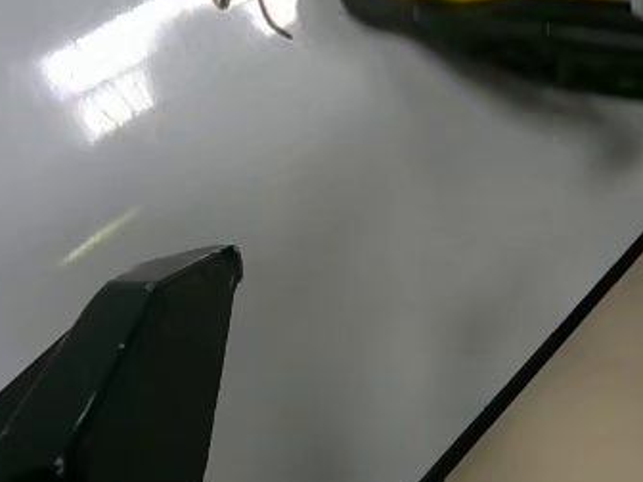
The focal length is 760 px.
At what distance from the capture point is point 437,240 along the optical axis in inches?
7.52

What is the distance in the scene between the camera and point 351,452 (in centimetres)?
16.9

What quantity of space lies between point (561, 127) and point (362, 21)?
7.0 cm

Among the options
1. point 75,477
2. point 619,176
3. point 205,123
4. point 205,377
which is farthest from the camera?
point 619,176

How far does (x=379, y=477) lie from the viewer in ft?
0.57

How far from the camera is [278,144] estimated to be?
173 mm

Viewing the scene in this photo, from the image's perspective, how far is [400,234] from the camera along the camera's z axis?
0.19m

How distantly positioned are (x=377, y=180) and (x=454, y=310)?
39mm

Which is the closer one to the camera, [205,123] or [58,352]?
[58,352]

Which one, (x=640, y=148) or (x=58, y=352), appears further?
(x=640, y=148)

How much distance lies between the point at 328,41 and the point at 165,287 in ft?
0.38

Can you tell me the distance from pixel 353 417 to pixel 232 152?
65mm

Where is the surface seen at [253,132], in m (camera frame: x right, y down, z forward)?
(-0.015, -0.024, 0.171)

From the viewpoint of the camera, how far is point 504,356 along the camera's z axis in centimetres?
19.8

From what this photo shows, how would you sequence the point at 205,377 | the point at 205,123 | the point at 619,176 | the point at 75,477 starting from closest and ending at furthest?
the point at 75,477 < the point at 205,377 < the point at 205,123 < the point at 619,176

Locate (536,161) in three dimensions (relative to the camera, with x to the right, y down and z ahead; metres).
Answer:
(0.061, -0.023, 0.210)

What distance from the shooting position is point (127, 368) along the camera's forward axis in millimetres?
71

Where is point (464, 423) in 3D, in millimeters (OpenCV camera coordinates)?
(36, 46, 189)

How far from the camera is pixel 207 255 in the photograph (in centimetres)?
9.8

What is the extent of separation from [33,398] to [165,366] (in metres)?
0.01

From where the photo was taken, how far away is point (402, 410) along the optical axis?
0.588 feet

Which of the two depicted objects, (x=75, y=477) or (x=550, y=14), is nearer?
(x=75, y=477)

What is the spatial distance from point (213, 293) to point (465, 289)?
4.25 inches
